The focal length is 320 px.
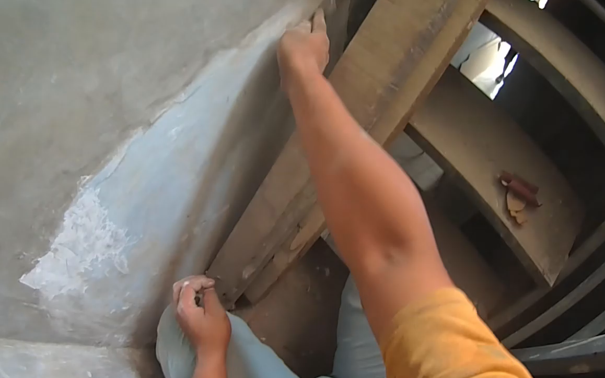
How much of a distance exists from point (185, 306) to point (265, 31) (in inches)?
16.30

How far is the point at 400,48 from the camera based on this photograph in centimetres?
39.9

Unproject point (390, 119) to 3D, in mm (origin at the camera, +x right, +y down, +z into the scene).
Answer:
(135, -104, 472)

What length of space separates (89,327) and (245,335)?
11.13 inches

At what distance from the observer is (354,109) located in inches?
18.06

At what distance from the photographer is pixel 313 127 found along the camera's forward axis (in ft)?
1.189

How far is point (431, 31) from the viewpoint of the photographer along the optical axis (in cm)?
38.2

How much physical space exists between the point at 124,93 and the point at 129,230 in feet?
0.688

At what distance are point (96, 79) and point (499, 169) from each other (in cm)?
66.4

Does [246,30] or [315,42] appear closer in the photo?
[246,30]

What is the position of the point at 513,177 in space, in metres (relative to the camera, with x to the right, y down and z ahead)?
(0.417, -0.021, 0.534)

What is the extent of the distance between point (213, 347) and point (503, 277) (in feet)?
2.047

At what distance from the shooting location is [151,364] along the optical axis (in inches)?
26.18

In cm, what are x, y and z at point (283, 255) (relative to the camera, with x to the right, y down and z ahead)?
(-3.7, 13.5, 64.8)

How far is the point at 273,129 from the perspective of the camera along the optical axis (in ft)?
2.119

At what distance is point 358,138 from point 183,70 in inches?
7.87

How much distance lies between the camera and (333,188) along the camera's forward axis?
340mm

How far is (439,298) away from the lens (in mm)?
231

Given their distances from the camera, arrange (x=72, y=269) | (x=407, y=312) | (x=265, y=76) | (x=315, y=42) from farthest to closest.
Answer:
(x=265, y=76), (x=315, y=42), (x=72, y=269), (x=407, y=312)

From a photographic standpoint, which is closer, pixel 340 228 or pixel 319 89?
pixel 340 228

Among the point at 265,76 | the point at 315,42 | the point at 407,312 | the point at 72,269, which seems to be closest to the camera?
the point at 407,312

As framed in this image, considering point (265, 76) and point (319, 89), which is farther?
point (265, 76)

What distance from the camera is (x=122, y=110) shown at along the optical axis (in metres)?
0.261
